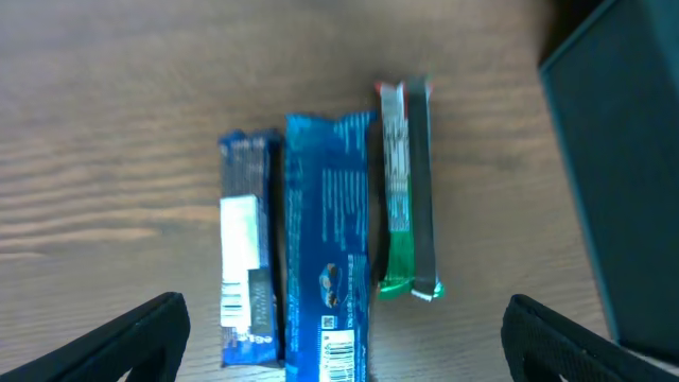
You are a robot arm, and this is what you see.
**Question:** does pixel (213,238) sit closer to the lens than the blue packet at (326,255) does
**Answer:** nope

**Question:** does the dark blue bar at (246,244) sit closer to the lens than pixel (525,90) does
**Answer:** yep

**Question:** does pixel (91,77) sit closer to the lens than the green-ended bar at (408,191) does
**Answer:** nope

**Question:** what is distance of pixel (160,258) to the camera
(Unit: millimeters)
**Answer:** 215 millimeters

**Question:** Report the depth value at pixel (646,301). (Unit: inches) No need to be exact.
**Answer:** 7 inches

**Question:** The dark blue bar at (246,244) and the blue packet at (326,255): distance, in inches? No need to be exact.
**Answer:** 2 inches

